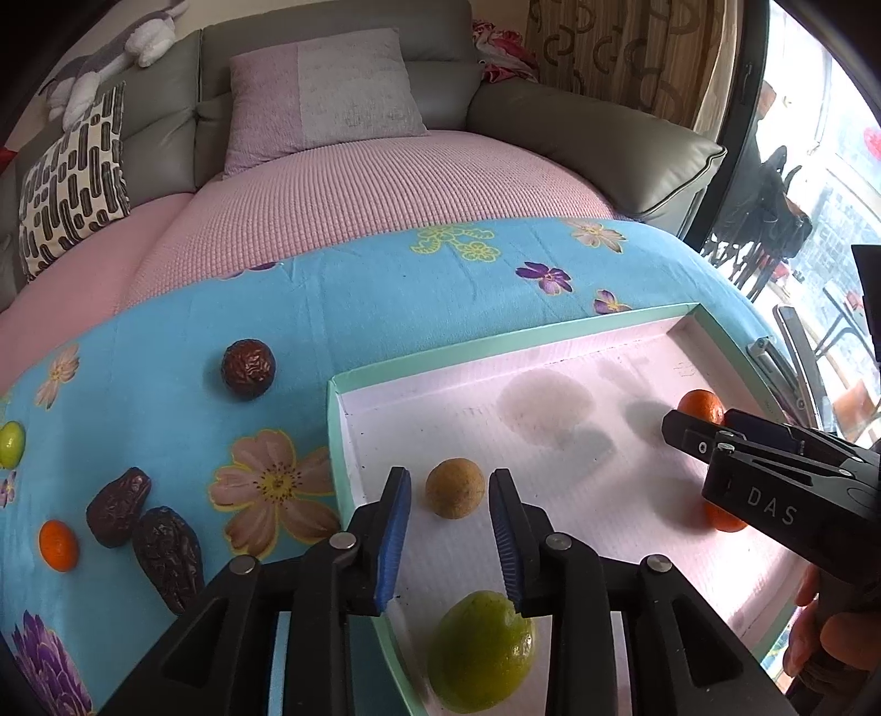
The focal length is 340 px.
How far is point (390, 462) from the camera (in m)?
0.160
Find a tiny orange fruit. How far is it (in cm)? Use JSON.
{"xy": [699, 403], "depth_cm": 16.0}
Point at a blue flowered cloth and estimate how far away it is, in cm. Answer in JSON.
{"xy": [276, 500], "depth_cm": 14.6}
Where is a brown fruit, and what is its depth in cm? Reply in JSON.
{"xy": [454, 486], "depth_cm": 13.3}
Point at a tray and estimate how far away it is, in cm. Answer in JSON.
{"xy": [564, 406], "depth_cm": 18.6}
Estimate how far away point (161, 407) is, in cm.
16.7
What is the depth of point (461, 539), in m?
0.140
